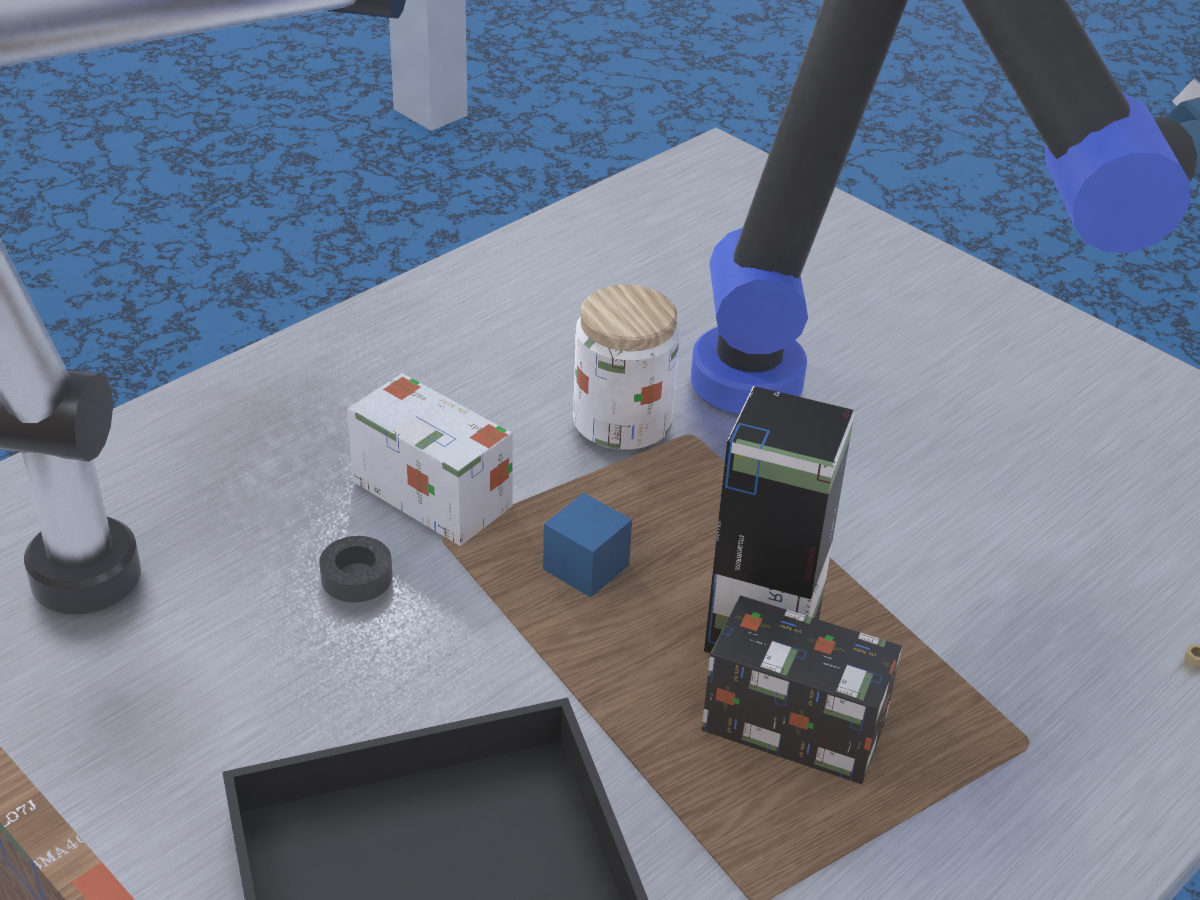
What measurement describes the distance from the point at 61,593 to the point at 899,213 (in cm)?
256.3

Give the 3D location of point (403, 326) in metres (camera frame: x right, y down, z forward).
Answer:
(-0.188, -0.118, 1.566)

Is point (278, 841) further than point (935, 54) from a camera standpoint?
No

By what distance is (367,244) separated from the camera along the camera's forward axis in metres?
3.324

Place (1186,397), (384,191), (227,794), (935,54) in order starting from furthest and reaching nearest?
(935,54)
(384,191)
(1186,397)
(227,794)

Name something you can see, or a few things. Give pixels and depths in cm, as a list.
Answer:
- jar [625,367]: 136.6 cm
- box [778,505]: 113.3 cm

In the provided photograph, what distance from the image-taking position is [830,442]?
111.6 centimetres

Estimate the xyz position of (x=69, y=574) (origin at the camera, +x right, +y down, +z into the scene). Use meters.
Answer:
(-0.403, 0.095, 1.240)

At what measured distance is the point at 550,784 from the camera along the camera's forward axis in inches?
44.98

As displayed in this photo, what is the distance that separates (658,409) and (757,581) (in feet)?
0.877

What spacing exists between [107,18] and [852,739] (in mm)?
679

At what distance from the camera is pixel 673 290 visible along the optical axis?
1.630 metres

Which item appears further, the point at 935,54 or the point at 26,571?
the point at 935,54

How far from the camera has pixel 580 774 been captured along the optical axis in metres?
1.127

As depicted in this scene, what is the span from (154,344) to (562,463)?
181.5cm

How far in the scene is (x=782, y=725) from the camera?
114.9 cm

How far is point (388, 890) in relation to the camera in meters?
1.070

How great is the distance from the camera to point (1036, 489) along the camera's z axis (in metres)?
1.413
